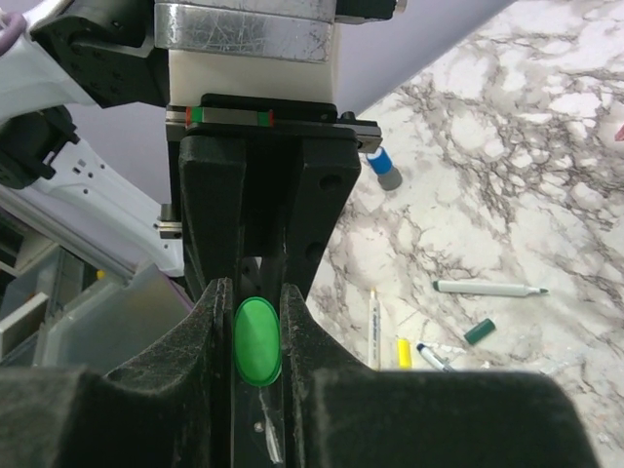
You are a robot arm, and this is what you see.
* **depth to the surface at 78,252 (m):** 0.762
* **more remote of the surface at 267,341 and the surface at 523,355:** surface at 523,355
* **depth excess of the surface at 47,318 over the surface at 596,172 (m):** 1.358
